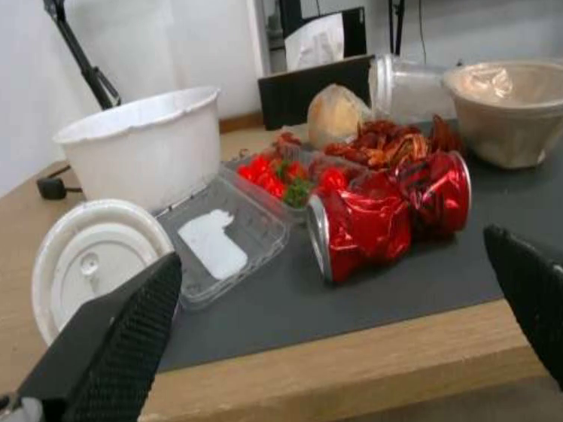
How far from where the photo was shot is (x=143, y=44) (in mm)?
773

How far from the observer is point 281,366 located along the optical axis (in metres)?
0.233

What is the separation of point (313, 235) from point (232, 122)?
20.92 inches

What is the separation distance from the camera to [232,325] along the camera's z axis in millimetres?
274

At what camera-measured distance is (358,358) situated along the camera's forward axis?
0.226 m

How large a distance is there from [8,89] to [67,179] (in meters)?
0.250

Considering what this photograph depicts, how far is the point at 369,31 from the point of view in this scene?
108.12 inches

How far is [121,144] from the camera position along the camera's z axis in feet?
1.432

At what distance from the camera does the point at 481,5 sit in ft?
9.090

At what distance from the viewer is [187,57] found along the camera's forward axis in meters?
0.760

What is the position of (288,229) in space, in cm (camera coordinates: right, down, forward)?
(0.8, 1.3, 32.9)

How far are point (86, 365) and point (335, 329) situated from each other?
19.5cm

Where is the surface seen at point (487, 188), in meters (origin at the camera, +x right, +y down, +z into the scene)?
(0.210, -0.017, 0.364)

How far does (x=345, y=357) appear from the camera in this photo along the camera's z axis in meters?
0.230

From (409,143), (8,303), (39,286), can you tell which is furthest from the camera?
(409,143)

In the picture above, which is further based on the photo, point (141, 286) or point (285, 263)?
point (285, 263)

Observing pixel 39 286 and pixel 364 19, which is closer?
pixel 39 286

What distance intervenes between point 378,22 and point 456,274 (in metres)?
2.752

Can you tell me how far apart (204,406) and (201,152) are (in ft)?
1.033

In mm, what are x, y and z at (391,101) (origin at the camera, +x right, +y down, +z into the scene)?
(165, -121, 541)

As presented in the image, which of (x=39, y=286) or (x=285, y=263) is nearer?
(x=39, y=286)

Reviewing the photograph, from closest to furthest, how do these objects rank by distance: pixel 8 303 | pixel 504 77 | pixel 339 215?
1. pixel 339 215
2. pixel 8 303
3. pixel 504 77

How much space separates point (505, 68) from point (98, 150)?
52.4 cm
